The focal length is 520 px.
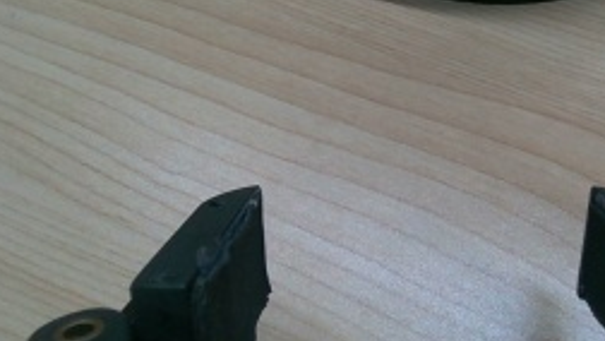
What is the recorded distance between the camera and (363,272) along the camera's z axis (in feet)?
0.432

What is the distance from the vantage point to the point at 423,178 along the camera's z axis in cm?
14.1

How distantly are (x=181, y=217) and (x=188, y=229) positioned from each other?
0.229 feet

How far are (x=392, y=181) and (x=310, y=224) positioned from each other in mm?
25

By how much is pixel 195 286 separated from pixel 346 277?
0.069 metres

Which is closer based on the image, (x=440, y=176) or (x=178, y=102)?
(x=440, y=176)

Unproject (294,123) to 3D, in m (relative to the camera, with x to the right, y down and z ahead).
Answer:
(-0.002, -0.014, 0.160)

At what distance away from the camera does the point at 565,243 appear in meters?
0.123

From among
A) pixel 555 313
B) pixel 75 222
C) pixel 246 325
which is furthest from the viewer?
pixel 75 222

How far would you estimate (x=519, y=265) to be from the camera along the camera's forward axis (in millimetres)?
123

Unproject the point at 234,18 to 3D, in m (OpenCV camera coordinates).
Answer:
(-0.023, -0.052, 0.187)

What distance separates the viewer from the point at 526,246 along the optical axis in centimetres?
12.5

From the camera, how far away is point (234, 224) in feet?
0.281

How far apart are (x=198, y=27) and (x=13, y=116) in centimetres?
6.6

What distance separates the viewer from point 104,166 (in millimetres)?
167

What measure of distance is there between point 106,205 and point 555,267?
125 millimetres

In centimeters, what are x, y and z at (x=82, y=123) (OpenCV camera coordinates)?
(-6.8, -1.5, 17.7)

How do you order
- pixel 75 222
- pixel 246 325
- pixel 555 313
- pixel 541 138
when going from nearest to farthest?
1. pixel 246 325
2. pixel 555 313
3. pixel 541 138
4. pixel 75 222

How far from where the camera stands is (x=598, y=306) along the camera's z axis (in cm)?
8.3

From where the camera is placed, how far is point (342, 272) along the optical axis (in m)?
0.133

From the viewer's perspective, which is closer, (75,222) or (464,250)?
(464,250)

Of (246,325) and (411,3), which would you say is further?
(411,3)

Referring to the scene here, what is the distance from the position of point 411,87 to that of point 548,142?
0.143 feet
